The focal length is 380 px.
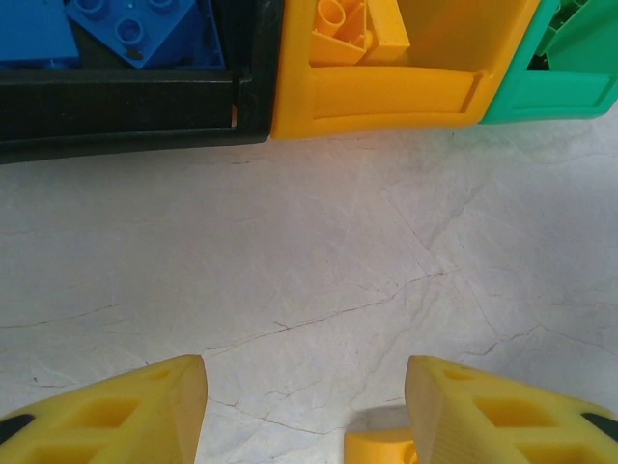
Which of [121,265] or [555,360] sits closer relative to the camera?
[121,265]

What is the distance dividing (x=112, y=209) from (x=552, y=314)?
264 mm

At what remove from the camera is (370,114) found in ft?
0.549

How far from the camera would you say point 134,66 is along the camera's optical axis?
0.413 feet

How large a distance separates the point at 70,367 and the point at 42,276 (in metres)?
0.035

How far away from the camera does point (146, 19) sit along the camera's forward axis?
0.126 m

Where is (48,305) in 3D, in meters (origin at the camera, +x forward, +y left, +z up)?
(0.140, 0.095, -0.027)

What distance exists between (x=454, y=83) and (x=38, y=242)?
191 millimetres

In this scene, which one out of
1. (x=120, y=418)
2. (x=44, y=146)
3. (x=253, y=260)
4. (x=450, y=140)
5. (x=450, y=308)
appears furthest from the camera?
(x=450, y=140)

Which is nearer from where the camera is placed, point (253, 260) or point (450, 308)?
point (253, 260)

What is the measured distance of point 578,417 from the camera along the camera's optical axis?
0.062 meters

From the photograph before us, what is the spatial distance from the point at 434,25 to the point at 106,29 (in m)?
0.167

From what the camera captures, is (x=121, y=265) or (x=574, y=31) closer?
(x=121, y=265)

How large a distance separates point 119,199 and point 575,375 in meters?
0.287

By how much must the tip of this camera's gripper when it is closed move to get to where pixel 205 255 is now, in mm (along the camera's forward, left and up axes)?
(73, 44, 25)

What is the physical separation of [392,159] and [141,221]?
0.136m

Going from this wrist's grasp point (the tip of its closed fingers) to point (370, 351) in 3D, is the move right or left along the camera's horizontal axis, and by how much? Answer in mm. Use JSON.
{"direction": "right", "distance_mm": 33}

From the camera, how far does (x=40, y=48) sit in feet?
0.400

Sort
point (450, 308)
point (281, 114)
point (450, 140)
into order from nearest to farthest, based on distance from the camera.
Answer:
point (281, 114) → point (450, 308) → point (450, 140)

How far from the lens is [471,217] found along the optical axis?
231mm

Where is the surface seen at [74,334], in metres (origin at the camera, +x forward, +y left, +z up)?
(0.142, 0.086, -0.038)

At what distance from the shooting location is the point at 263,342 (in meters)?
0.169

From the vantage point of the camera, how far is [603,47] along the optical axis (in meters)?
0.242

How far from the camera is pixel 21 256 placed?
14.0 centimetres

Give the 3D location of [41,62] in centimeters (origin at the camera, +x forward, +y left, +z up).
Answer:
(12.2, 8.6, 5.6)

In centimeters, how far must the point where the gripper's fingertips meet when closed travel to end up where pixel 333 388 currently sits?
9.4

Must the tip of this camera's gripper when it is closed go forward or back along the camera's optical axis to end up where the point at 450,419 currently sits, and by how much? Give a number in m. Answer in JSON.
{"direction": "back", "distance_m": 0.025}
